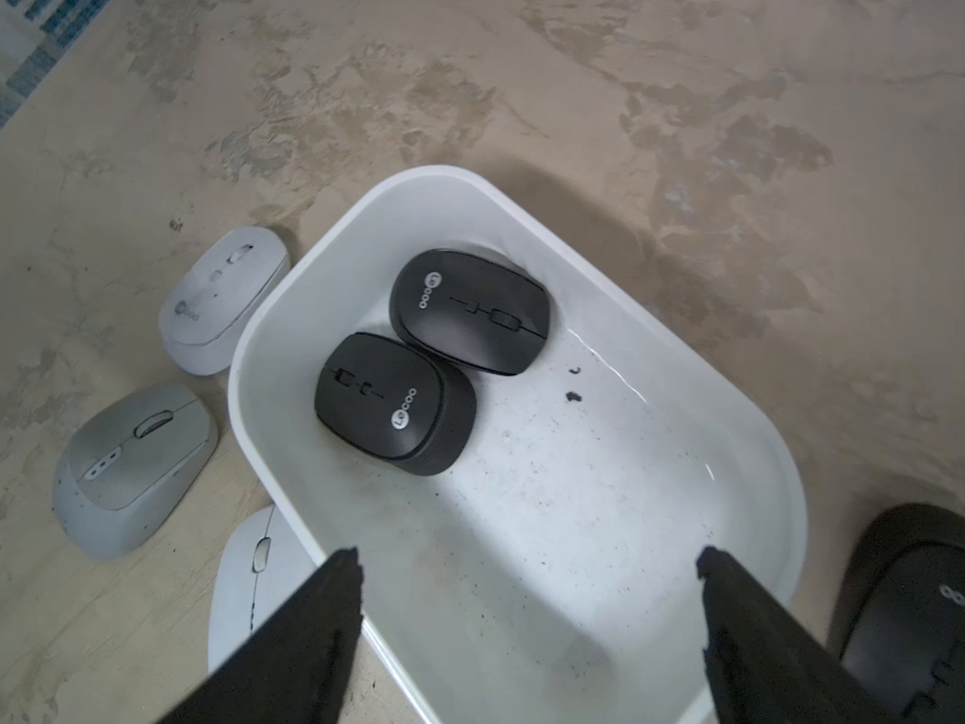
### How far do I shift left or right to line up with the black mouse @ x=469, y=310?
left by 3.5 centimeters

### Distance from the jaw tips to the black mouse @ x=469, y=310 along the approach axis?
around 16.0 centimeters

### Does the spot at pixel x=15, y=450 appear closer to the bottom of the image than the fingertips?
no

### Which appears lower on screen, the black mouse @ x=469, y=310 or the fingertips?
the fingertips

